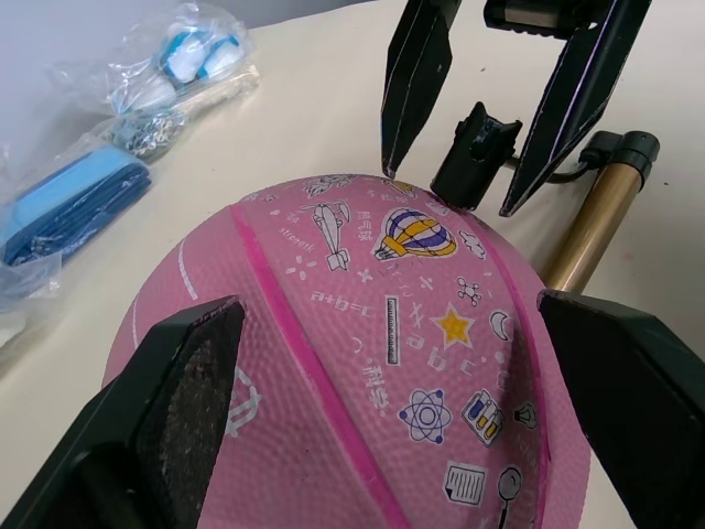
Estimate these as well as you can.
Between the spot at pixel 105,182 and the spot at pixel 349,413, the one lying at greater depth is the spot at pixel 105,182.
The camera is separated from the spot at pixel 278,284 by 10.3 centimetres.
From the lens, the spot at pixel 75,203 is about 45.1 centimetres away.
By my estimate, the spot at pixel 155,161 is 54.4 centimetres from the camera.
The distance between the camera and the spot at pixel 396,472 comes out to 8.5 centimetres.
